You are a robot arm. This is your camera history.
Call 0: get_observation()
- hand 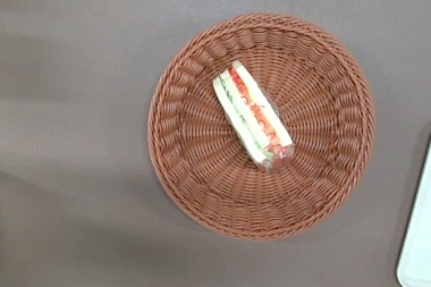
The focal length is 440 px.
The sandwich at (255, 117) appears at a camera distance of 522 mm.
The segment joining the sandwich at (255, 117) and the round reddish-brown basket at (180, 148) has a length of 139 mm.
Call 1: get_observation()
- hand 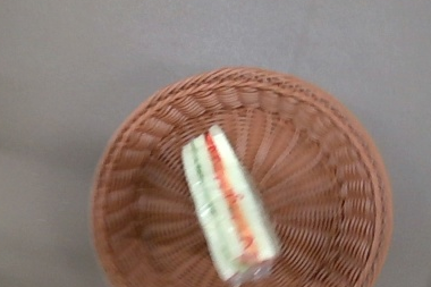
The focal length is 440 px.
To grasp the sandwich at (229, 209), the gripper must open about 55 mm.
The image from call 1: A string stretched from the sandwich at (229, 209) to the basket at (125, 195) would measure 132 mm.
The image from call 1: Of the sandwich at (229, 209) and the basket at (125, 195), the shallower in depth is the sandwich.
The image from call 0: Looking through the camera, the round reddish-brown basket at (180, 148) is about 618 mm away.
